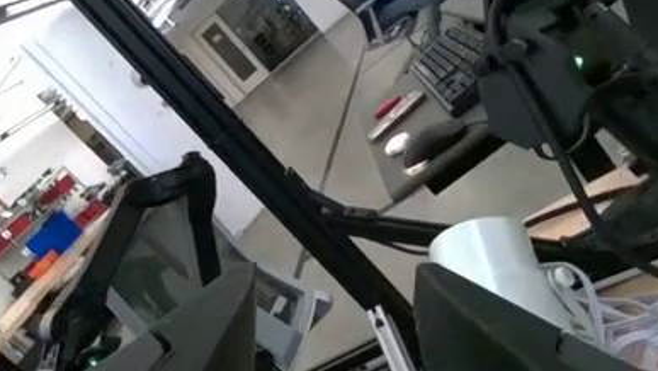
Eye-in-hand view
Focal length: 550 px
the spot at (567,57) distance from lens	0.3 m
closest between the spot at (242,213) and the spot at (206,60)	the spot at (242,213)
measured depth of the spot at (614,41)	0.4 m
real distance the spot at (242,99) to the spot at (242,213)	1.5 m
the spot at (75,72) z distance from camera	4.1 m
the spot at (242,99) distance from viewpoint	5.5 m
